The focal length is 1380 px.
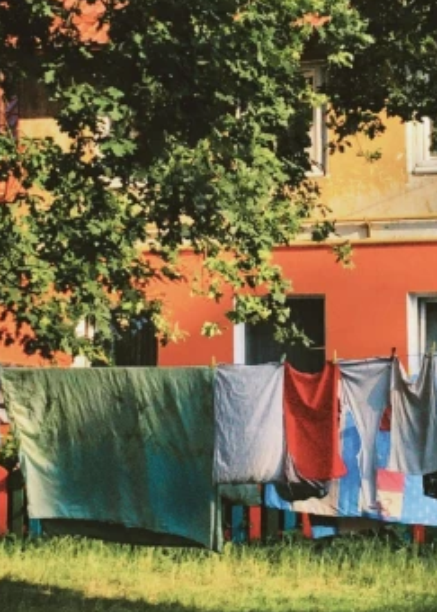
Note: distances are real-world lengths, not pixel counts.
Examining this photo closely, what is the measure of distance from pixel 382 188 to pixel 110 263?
7277mm

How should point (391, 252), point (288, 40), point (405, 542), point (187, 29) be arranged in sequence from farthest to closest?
1. point (391, 252)
2. point (405, 542)
3. point (288, 40)
4. point (187, 29)

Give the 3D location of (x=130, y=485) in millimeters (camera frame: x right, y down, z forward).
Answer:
(-801, 1630, 12603)

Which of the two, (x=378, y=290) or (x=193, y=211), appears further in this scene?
(x=378, y=290)

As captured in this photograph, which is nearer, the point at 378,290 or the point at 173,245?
the point at 173,245

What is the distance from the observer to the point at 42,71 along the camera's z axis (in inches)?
375

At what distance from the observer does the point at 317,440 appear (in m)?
12.3

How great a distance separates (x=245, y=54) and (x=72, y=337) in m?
2.75

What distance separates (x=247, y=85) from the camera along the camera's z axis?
9.02m

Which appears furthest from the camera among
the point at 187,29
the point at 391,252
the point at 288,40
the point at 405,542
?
the point at 391,252

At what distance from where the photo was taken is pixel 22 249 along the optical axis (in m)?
10.1

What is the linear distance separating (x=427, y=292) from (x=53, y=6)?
7763 mm

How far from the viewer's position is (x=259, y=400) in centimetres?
1225

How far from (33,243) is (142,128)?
165 cm

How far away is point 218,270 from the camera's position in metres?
12.2

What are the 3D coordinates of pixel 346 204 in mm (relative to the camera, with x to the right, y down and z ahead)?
(1587, -1262, 17143)

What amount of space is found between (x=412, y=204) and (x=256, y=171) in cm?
649

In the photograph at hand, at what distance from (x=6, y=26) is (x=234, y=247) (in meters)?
2.70

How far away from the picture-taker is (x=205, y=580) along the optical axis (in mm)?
11774

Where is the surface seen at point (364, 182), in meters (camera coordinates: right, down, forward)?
(1.80, -1.52, 17.06)

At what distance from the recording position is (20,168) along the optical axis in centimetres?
1062

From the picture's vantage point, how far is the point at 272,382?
12323mm

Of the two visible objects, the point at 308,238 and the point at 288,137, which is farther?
the point at 308,238
